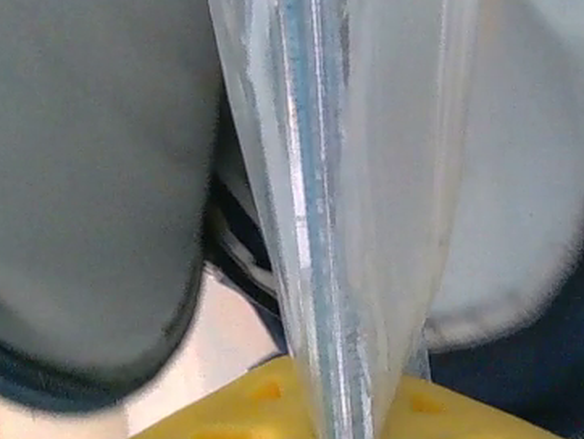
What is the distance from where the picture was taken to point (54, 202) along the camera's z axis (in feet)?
0.680

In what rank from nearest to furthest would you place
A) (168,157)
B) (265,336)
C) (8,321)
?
1. (8,321)
2. (168,157)
3. (265,336)

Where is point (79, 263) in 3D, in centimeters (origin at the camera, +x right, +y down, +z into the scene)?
(-6.9, 1.4, 21.4)

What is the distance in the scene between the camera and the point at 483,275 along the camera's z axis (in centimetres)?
23.9

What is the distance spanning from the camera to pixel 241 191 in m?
0.314

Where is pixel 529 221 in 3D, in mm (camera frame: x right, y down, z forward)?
(83, 1, 217)

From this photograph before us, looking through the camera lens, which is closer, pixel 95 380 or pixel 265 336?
pixel 95 380

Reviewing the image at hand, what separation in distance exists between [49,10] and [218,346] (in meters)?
0.361

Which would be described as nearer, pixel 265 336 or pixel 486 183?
pixel 486 183

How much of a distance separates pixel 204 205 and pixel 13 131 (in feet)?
0.378

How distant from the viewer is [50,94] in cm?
20.5

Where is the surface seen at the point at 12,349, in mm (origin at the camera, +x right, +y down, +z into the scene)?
(-76, 35, 182)

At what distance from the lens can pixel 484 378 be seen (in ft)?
0.746

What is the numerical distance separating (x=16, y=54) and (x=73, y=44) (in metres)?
0.021

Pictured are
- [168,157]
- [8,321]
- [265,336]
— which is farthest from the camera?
[265,336]

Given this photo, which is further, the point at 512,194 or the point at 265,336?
the point at 265,336

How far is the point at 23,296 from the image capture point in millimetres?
190

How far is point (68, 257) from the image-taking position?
0.689 feet

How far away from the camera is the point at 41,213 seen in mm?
202

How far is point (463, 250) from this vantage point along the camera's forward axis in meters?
0.246

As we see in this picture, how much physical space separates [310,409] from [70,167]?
16.0 cm

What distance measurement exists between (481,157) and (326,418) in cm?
17.8

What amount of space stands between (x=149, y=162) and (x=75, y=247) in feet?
0.168
